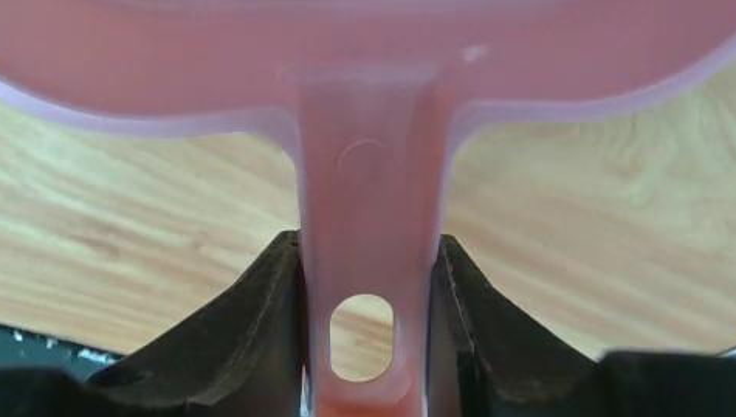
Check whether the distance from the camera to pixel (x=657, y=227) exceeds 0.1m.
yes
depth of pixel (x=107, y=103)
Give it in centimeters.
About 10.2cm.
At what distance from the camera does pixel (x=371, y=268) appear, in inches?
That's 4.8in.
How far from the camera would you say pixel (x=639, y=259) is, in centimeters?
Estimated at 22.4cm.
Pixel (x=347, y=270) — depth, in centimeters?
About 12.2cm.
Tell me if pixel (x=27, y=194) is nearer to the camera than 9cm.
no
